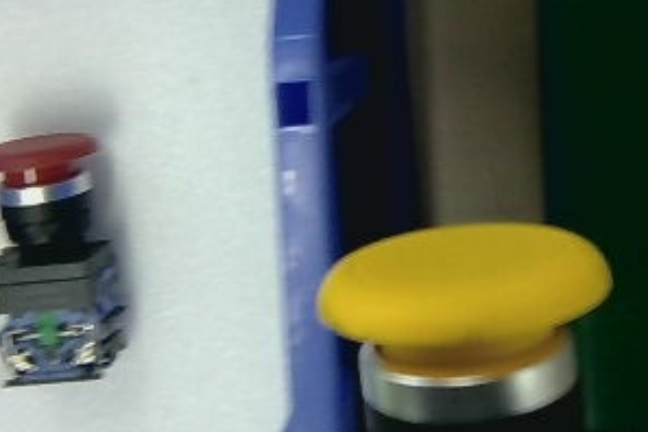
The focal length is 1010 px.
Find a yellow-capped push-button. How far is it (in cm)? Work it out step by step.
Position in the image: (459, 300)
Opposite edges: (321, 306), (606, 293)
Span in the image = √((606 - 321)² + (306 - 293)²) = 285 px
Real span ≈ 4.0 cm
Depth = focal length · real span / span in the image = 1010 · 4.0 / 285 = 14.2 cm
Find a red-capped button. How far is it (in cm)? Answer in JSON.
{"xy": [31, 160], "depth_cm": 31.2}
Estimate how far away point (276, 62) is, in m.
0.237
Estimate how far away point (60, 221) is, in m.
0.323
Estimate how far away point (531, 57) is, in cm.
37.4
